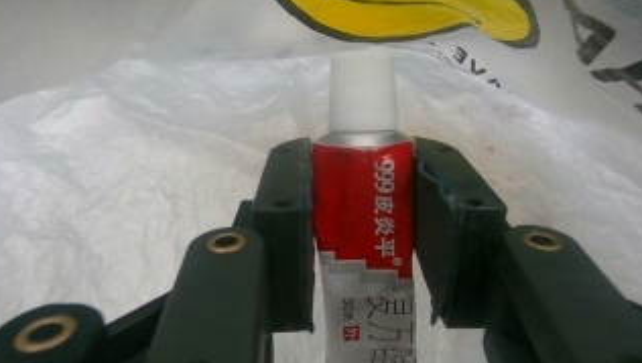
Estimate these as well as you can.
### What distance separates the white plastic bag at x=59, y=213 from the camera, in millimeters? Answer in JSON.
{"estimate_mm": 199}

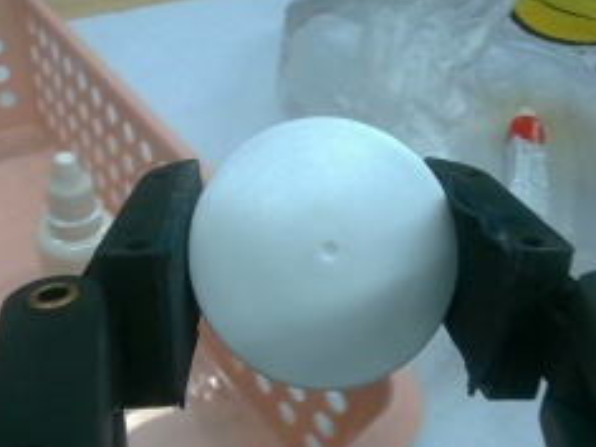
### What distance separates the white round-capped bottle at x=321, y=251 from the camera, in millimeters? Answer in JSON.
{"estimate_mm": 73}

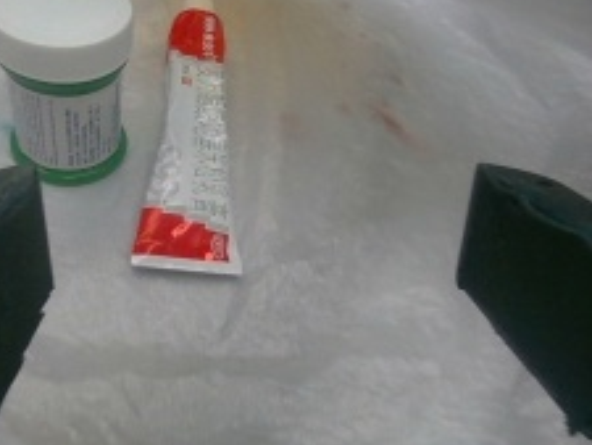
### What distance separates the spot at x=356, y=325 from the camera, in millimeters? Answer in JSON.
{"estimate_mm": 178}

